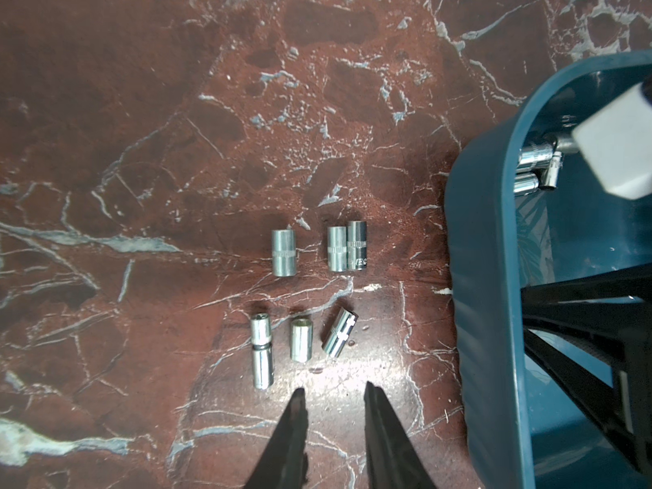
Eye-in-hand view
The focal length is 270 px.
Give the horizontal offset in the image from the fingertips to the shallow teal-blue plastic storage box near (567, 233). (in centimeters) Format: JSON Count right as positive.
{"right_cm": 15.8}
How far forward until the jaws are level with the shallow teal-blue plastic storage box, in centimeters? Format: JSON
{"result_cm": 10.8}
